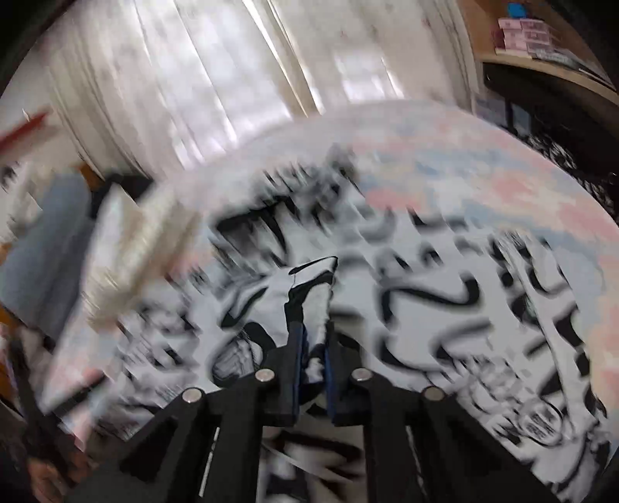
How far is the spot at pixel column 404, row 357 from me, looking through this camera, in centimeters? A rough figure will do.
19
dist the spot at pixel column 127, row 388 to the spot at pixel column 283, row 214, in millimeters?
369
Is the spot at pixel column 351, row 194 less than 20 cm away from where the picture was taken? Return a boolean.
false
